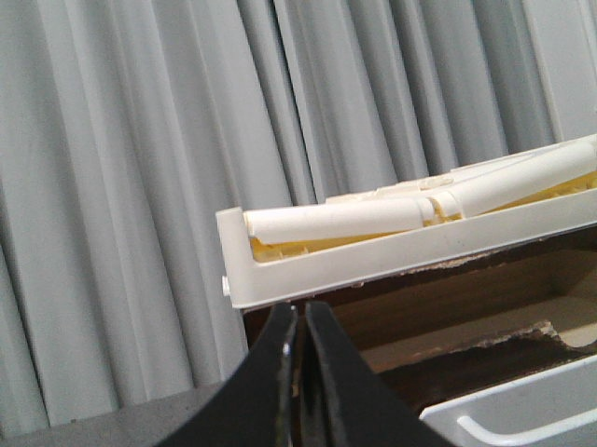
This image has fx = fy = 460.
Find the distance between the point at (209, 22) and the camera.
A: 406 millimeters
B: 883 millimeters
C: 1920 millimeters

B

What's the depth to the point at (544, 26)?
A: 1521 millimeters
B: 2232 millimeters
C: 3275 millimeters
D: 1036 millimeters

D

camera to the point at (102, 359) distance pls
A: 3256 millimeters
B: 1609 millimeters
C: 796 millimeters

C

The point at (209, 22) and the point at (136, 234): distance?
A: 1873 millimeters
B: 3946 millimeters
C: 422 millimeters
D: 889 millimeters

C

